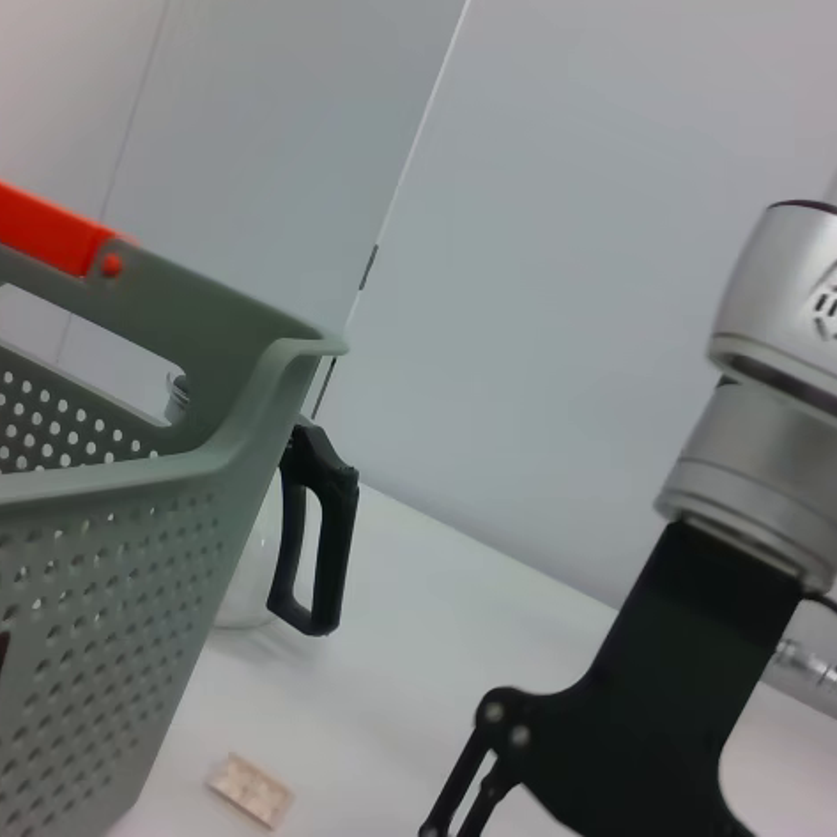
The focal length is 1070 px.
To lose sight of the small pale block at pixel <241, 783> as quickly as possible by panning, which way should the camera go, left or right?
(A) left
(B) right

(B) right

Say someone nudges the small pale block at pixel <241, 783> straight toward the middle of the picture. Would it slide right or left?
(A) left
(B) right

(B) right

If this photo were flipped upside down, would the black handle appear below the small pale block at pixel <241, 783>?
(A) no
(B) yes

(B) yes

